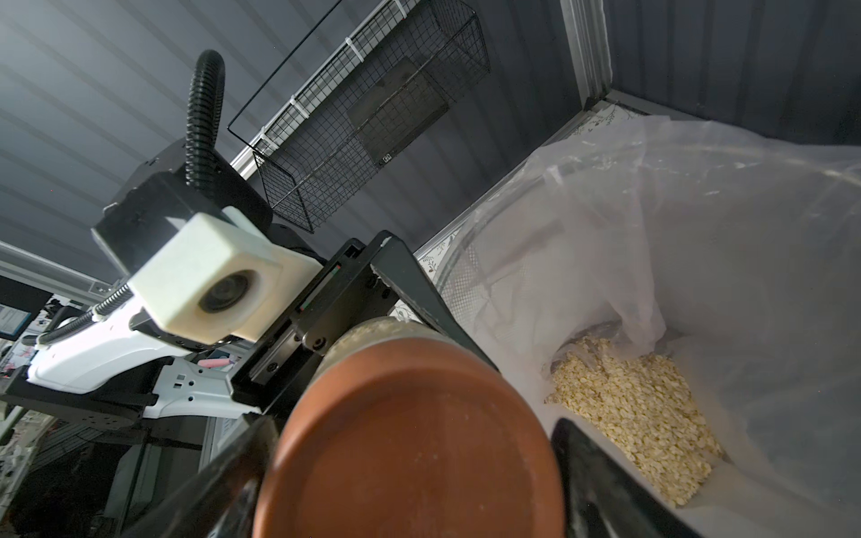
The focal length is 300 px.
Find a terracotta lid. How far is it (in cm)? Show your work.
Position in the image: (414, 451)
Edges: (280, 437), (545, 436)
Apparent size = √((545 − 280)² + (437 − 436)²) = 265 px
Actual size ≈ 6.3 cm
Distance from the camera = focal length × actual size ÷ apparent size = 300 × 6.3 ÷ 265 = 7.1 cm
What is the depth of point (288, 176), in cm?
55.9
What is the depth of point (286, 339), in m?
0.159
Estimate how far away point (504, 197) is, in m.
0.252
